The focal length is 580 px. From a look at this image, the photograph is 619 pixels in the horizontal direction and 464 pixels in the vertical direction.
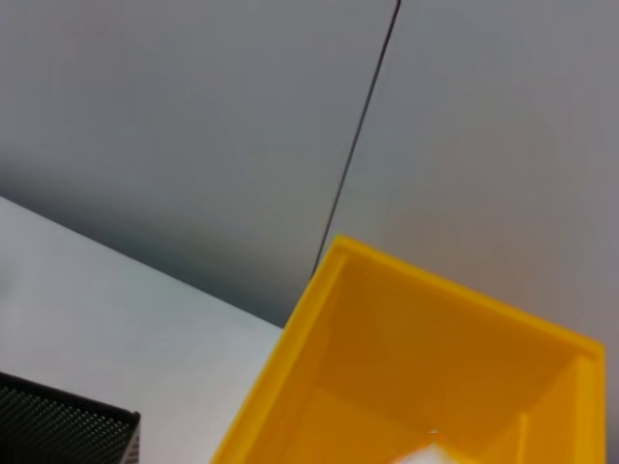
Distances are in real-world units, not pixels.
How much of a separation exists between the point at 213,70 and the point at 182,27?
27 millimetres

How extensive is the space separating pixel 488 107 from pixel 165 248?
25.8cm

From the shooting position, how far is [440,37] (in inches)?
10.91

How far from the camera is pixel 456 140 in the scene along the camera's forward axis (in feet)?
1.007

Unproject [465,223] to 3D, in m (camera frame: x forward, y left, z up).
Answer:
(0.337, -0.086, 0.005)

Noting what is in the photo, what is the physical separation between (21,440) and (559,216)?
0.913ft

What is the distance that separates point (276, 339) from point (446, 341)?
119mm

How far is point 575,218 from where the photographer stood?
0.312 m

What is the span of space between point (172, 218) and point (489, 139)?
0.744 ft

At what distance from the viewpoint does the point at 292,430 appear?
1.104ft

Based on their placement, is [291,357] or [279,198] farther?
[279,198]

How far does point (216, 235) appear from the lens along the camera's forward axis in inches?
16.21

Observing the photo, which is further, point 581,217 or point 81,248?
point 81,248

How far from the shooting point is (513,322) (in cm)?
29.8

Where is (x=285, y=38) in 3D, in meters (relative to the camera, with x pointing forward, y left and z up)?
(0.304, 0.016, 0.101)

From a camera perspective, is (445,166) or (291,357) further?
(445,166)

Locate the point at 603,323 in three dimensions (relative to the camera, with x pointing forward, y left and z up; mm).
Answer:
(348, -169, -53)

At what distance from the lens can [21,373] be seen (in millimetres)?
336

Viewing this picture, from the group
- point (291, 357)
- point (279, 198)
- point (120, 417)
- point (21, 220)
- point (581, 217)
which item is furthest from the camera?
point (21, 220)

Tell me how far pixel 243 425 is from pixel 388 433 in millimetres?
150

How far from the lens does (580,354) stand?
0.295 metres

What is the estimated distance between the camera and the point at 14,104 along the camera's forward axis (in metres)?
0.398

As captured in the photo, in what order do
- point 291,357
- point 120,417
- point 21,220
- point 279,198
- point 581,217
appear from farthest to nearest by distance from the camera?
1. point 21,220
2. point 279,198
3. point 581,217
4. point 291,357
5. point 120,417
